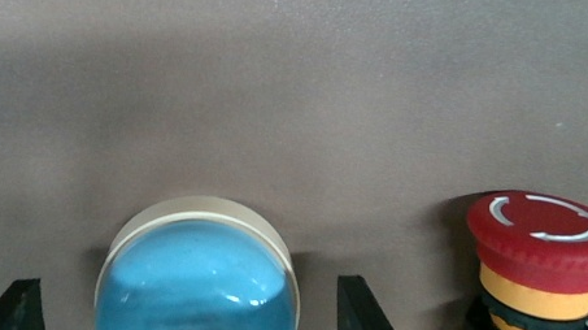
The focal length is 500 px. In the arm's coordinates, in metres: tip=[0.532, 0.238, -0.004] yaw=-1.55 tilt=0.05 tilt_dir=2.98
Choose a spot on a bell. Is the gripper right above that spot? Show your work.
Bell: at (196, 316)
Where the gripper would land: (189, 286)
Gap right in the image ≈ 0.004 m
Gap up in the image ≈ 0.009 m (as if seen from straight overhead; perspective puts the point's pixel below the landing spot)
Image right, in the arm's axes = (cos(yaw), sin(yaw)) = (cos(-1.55), sin(-1.55)) = (0.021, -1.000)
Image up, in the arm's axes = (-sin(yaw), cos(yaw)) = (1.000, 0.021)
Move = gap right · image right + gap up · image up = 0.004 · (0.021, -1.000) + 0.009 · (1.000, 0.021) = (0.009, -0.004) m
New position = tip + move = (0.532, 0.238) + (0.009, -0.004) = (0.541, 0.234) m
Distance to move = √(0.009² + (-0.004)²) = 0.010 m
Lined up (within 0.02 m)? 0.010 < 0.02, so yes
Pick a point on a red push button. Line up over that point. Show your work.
Red push button: at (544, 264)
Where the gripper would land: (189, 286)
Gap right in the image ≈ 0.094 m
Gap up in the image ≈ 0.022 m
Image right, in the arm's axes = (cos(yaw), sin(yaw)) = (cos(-1.55), sin(-1.55)) = (0.021, -1.000)
Image up, in the arm's axes = (-sin(yaw), cos(yaw)) = (1.000, 0.021)
Move = gap right · image right + gap up · image up = 0.094 · (0.021, -1.000) + 0.022 · (1.000, 0.021) = (0.024, -0.094) m
New position = tip + move = (0.532, 0.238) + (0.024, -0.094) = (0.556, 0.144) m
Distance to move = √(0.024² + (-0.094)²) = 0.097 m
Lined up to begin with (within 0.02 m)? 0.097 ≥ 0.02, so no
